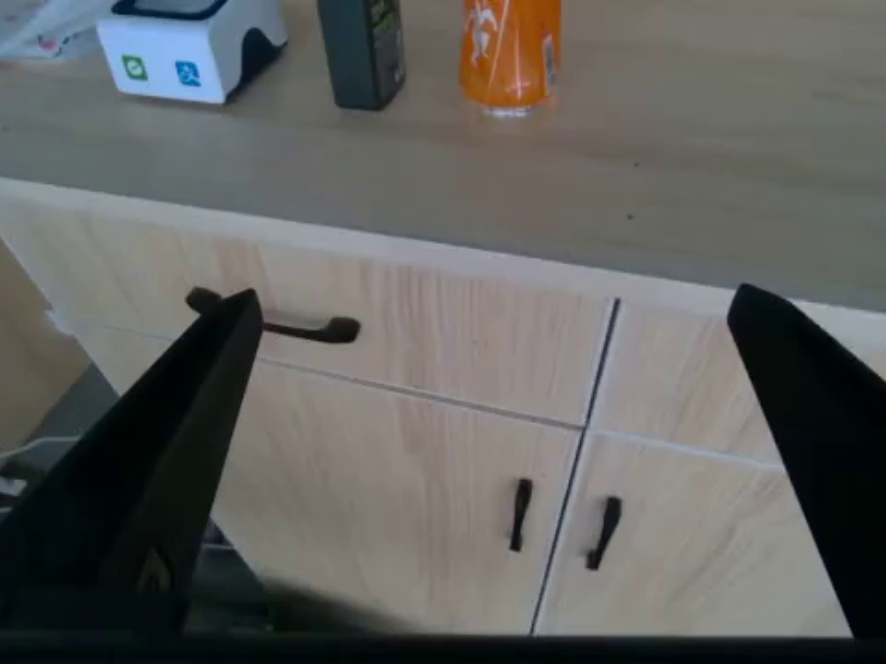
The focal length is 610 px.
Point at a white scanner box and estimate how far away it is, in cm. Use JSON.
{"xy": [189, 47], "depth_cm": 42.2}
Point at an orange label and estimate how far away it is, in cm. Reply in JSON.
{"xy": [514, 26], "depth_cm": 36.3}
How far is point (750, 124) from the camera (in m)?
0.41
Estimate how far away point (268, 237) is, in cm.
36.7
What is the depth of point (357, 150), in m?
0.41
